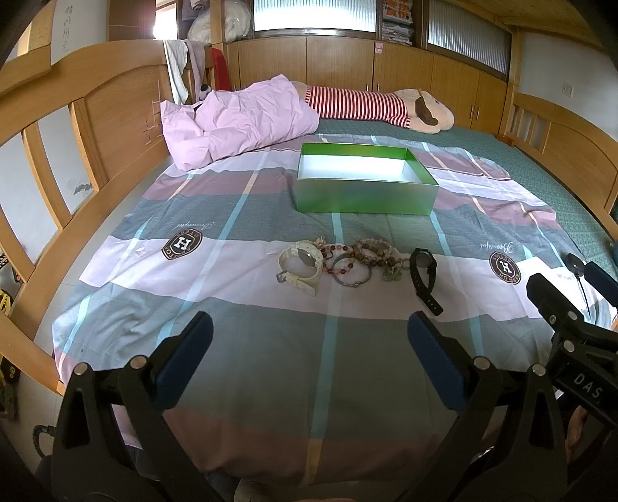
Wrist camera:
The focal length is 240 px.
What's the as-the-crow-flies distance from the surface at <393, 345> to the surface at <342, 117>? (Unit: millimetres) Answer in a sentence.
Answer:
Taking depth into account, the surface at <393, 345> and the surface at <342, 117> are 1076mm apart.
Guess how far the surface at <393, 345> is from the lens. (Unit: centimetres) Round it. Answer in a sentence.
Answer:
The surface at <393, 345> is at a depth of 25cm.
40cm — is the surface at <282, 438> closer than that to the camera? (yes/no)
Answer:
Yes.
